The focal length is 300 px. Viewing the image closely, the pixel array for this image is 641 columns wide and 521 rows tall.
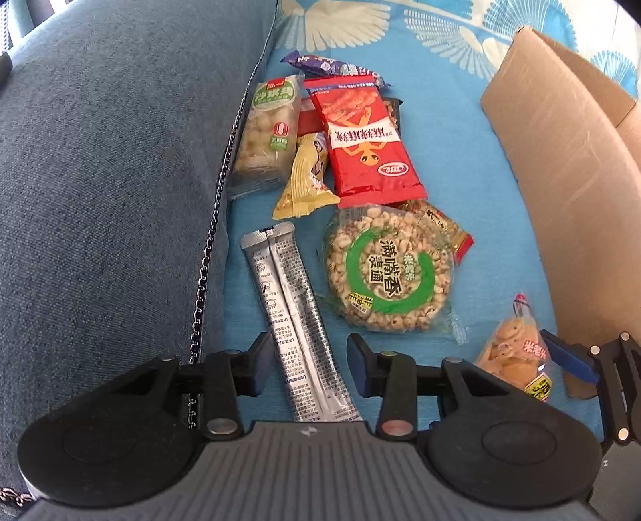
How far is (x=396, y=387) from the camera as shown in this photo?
7.6 centimetres

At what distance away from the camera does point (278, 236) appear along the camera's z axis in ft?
0.632

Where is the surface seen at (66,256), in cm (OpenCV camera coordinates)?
(-7.2, -0.3, 6.6)

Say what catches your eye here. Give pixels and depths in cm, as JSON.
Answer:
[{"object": "silver stick pack", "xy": [296, 320], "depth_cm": 17.0}, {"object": "small red-ended packet", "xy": [452, 232], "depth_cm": 20.1}, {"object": "dark blue cushion", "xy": [112, 180], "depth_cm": 8.3}]

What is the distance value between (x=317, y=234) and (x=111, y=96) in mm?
162

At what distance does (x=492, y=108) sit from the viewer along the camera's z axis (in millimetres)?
265

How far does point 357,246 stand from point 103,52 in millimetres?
172

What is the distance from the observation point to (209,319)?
16.0 cm

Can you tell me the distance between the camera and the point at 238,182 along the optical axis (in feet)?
0.729

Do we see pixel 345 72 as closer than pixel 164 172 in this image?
No

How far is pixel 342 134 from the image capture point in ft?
0.697

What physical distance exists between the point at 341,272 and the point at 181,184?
0.099 m

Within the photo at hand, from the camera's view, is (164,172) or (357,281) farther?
(357,281)

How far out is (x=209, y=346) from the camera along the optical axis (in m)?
0.156

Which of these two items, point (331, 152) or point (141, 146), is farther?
point (331, 152)

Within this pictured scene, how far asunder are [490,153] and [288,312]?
0.859ft

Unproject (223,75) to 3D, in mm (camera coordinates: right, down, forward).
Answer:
(-58, -127, 162)

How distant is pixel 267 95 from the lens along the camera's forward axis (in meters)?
0.230
